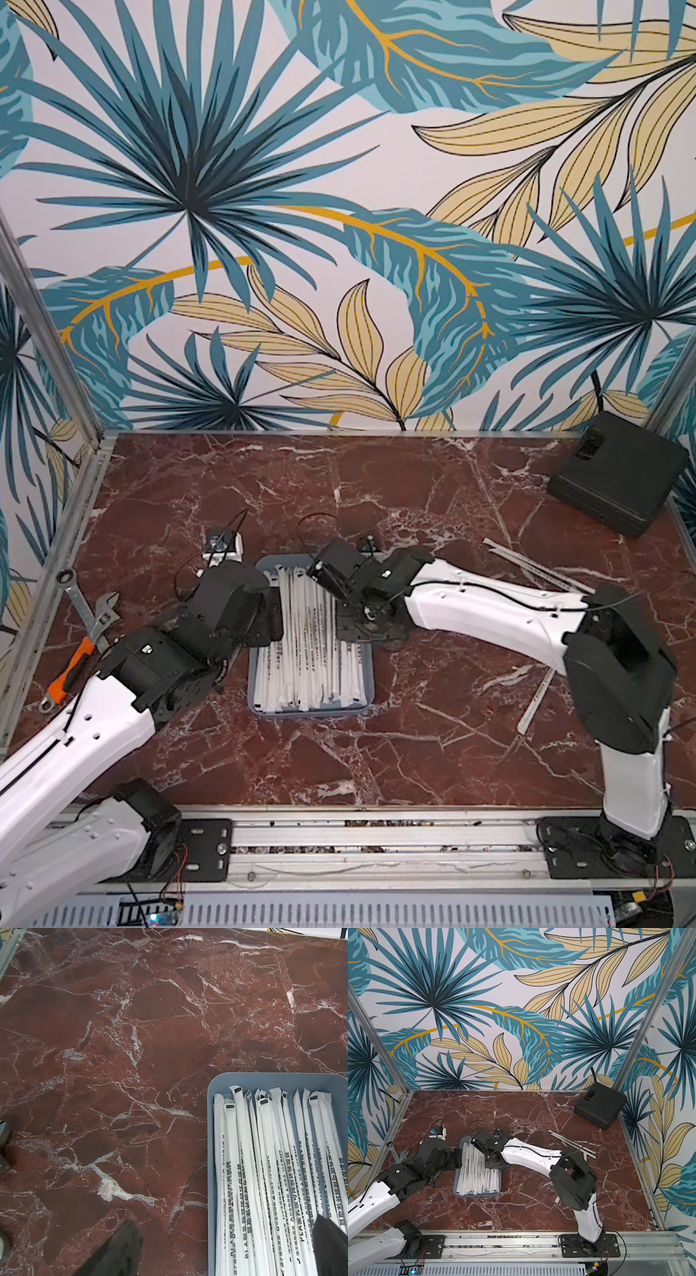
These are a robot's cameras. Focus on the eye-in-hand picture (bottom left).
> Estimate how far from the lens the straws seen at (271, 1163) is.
24.7 cm
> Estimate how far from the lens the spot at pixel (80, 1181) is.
28.4 cm
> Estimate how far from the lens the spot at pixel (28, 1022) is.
38.2 cm
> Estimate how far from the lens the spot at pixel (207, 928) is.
42.5 cm
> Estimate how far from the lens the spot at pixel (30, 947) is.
44.4 cm
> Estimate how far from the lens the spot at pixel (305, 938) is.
39.4 cm
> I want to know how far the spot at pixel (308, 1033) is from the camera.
31.5 cm
